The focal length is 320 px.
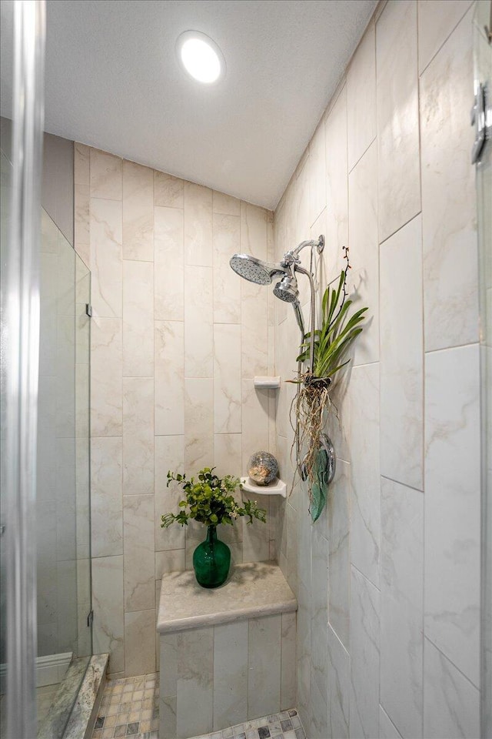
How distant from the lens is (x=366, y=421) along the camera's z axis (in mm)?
735

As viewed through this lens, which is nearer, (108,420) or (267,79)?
(267,79)

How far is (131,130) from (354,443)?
4.27 ft

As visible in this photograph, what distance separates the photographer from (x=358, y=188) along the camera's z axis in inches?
30.3

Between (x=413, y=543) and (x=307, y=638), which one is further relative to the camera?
(x=307, y=638)

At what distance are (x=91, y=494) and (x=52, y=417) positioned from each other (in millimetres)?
506

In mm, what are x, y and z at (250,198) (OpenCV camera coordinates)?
(23, -775, 1457)

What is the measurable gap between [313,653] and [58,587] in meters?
0.84

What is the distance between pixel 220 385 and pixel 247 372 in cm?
14

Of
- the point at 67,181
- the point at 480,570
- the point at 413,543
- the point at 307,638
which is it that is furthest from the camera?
the point at 67,181

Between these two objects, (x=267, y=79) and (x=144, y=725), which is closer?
(x=267, y=79)

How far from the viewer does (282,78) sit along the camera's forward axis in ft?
2.80

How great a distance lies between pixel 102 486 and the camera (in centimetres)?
133

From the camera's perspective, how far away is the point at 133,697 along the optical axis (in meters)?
1.24

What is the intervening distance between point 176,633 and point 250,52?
1.72 meters

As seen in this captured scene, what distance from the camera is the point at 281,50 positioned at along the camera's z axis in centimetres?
78

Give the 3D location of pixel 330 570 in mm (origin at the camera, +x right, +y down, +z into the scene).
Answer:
(238, 562, 902)

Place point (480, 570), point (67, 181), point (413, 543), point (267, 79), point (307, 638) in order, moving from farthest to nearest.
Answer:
point (67, 181) → point (307, 638) → point (267, 79) → point (413, 543) → point (480, 570)

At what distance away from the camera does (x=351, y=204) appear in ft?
2.64

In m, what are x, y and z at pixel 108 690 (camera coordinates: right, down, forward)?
(-0.54, 1.27, 1.27)

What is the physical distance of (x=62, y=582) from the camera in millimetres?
1065

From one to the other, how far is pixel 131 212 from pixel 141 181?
15cm

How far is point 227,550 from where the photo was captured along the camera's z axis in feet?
4.25
